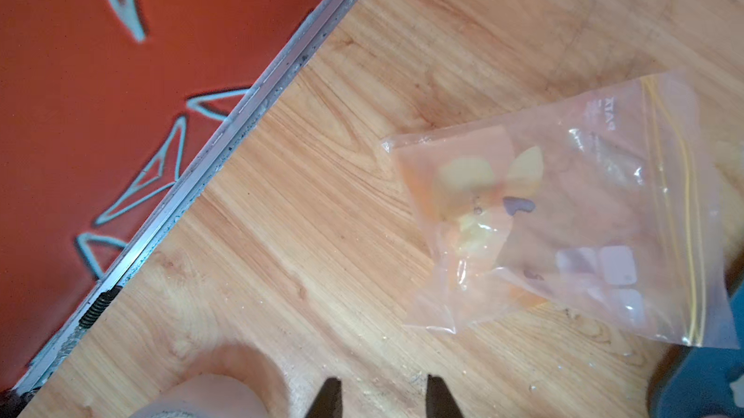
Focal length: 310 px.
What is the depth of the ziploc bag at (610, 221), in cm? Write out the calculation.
Physical span ≈ 22.4 cm
Edges: (429, 247), (718, 207)
Span in pixels = √((718 - 429)² + (247 - 207)²) = 292 px
Distance = focal length × physical span / span in pixels = 310 × 22.4 / 292 = 23.8 cm
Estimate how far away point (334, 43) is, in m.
0.27
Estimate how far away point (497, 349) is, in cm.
23.5
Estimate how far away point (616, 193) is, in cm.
24.3
